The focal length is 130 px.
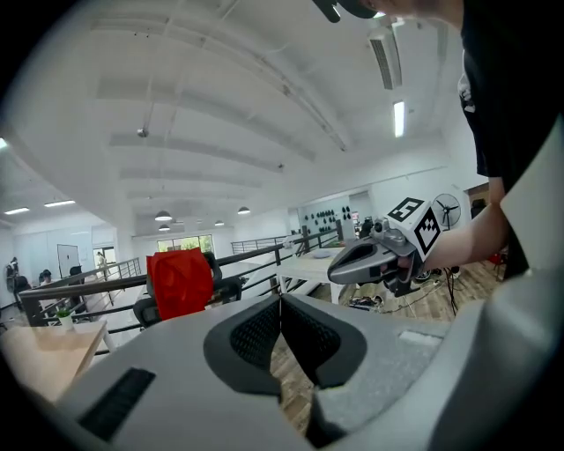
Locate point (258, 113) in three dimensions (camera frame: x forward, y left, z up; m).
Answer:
(2.274, 0.484, 2.369)

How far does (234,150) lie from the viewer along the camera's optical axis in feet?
11.458

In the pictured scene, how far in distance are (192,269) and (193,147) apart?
384.0cm

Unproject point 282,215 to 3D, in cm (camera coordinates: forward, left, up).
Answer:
(554.5, -2.2, 47.1)

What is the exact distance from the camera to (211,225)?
5.994 metres

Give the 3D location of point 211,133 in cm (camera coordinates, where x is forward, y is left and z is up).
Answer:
(258.1, 165.6, 221.4)

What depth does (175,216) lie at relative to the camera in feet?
16.019

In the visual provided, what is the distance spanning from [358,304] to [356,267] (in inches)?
73.33

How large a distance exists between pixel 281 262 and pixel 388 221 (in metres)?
1.836

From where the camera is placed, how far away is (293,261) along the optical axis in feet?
6.074

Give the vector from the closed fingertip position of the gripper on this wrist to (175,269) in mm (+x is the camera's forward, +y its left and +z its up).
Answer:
(264, 369, -94)

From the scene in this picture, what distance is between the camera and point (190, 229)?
18.107 ft

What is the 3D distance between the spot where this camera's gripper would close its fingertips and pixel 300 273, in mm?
1458

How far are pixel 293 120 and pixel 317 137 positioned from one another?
105.4 centimetres

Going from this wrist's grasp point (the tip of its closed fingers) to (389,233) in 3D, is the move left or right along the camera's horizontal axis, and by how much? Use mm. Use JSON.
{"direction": "right", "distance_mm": 168}

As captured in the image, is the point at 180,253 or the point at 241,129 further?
the point at 241,129

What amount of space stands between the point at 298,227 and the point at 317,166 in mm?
2604

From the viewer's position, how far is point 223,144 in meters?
3.133

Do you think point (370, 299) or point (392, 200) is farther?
point (392, 200)

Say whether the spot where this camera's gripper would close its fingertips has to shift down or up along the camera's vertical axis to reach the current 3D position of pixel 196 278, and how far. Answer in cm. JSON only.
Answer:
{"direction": "down", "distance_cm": 13.3}

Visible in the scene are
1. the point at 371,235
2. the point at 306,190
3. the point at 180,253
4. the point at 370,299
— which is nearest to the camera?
the point at 371,235

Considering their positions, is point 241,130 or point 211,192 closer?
point 241,130

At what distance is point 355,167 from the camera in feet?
12.082

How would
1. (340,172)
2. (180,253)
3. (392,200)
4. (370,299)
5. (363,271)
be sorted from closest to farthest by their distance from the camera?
(363,271), (180,253), (370,299), (392,200), (340,172)

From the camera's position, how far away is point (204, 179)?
4.169 meters

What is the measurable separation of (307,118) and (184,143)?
3.047 metres

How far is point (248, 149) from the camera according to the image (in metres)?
3.580
